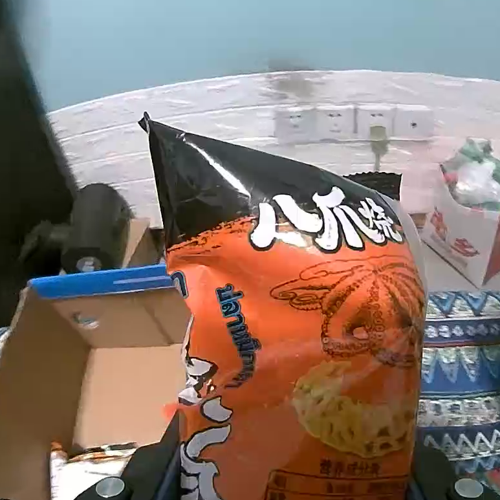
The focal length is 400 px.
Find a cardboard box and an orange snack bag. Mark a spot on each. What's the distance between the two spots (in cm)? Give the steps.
Cardboard box: pixel (108, 363), depth ≈ 35.7 cm
Orange snack bag: pixel (295, 389), depth ≈ 8.1 cm
Difference across the image ≈ 17.8 cm
Depth difference = 35.7 - 8.1 = 27.6 cm
Total distance = √(difference across the image² + depth difference²) = √(17.8² + 27.6²) = 32.8 cm
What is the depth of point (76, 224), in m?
0.758
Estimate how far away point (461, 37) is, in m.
0.595
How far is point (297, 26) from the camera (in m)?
0.602
